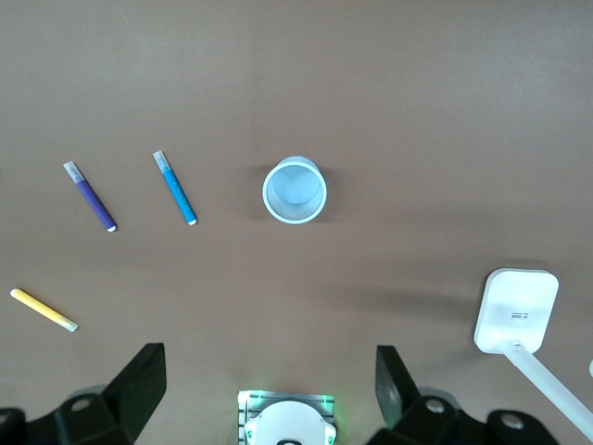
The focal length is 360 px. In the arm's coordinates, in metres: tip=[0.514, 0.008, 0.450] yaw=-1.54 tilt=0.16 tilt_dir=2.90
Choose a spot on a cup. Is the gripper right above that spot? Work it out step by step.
Cup: pixel (295, 189)
Going straight down, the gripper lands at: (300, 188)
Error right in the image ≈ -0.009 m
Error up in the image ≈ -0.002 m
Image right, in the arm's axes = (cos(yaw), sin(yaw)) = (cos(-1.54), sin(-1.54)) = (0.031, -1.000)
Image up, in the arm's axes = (-sin(yaw), cos(yaw)) = (1.000, 0.031)
Move = error right · image right + error up · image up = -0.009 · (0.031, -1.000) + (-0.002) · (1.000, 0.031) = (-0.002, 0.009) m
Target = tip + move = (0.514, 0.008) + (-0.002, 0.009) = (0.512, 0.017) m
Distance to move = √((-0.002)² + 0.009²) = 0.009 m
Lined up (within 0.02 m)? 0.009 < 0.02, so yes
